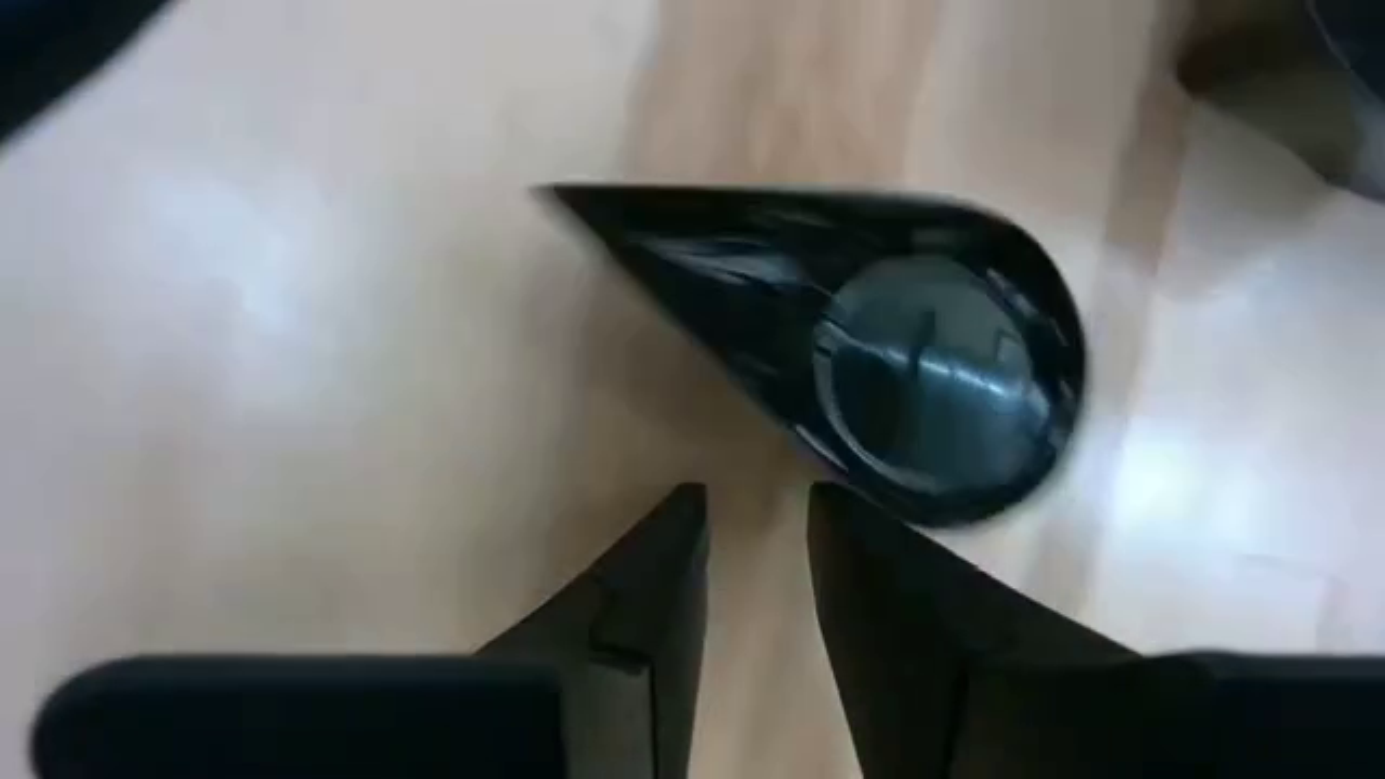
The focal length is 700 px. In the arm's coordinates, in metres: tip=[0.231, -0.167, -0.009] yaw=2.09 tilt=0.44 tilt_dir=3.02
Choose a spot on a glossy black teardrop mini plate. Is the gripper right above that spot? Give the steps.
Glossy black teardrop mini plate: at (888, 345)
Where the gripper would land: (755, 515)
Offset right in the image ≈ 0.011 m
Offset up in the image ≈ 0.026 m
Image right, in the arm's axes = (cos(yaw), sin(yaw)) = (cos(2.09), sin(2.09)) = (-0.496, 0.868)
Image up, in the arm's axes = (-sin(yaw), cos(yaw)) = (-0.868, -0.496)
Move = offset right × image right + offset up × image up = 0.011 × (-0.496, 0.868) + 0.026 × (-0.868, -0.496) = (-0.028, -0.003) m
New position = tip + move = (0.231, -0.167) + (-0.028, -0.003) = (0.203, -0.170) m
Length of the move = √((-0.028)² + (-0.003)²) = 0.028 m
Lined up (within 0.02 m)? 0.028 ≥ 0.02, so no
